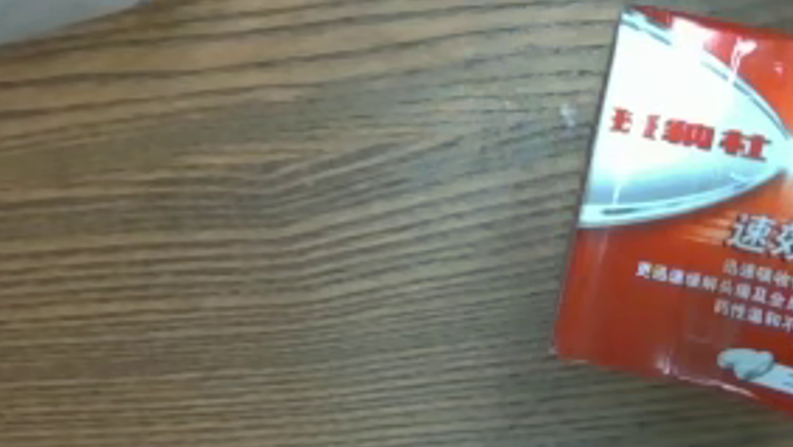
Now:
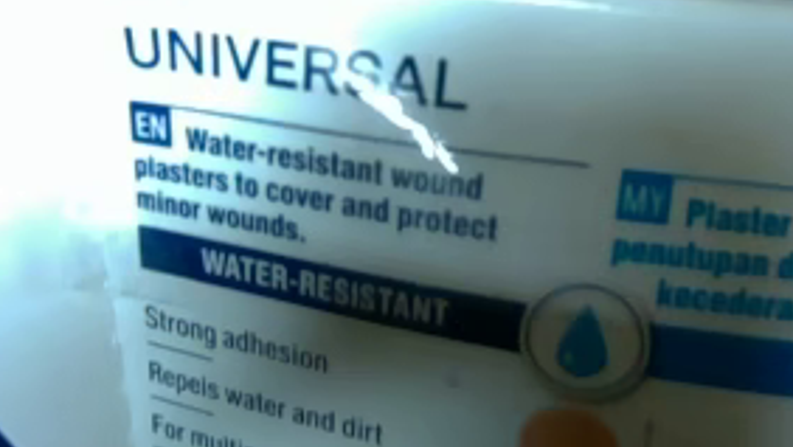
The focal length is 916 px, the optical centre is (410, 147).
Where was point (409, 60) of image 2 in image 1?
moved
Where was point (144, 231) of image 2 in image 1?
moved
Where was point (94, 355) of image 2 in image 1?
moved
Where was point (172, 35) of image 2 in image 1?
moved
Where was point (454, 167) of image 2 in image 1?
moved
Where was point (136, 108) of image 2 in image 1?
moved
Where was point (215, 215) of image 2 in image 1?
moved
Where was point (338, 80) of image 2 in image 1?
moved
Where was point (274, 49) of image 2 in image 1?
moved
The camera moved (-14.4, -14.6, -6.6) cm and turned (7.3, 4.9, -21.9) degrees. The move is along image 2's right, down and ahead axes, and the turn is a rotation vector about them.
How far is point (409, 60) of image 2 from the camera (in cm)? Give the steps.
Same point in image 1: it moved, so can't triangulate
Depth by eye ≈ 5.3 cm
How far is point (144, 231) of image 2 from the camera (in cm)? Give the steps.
Same point in image 1: it moved, so can't triangulate
Depth by eye ≈ 6.2 cm
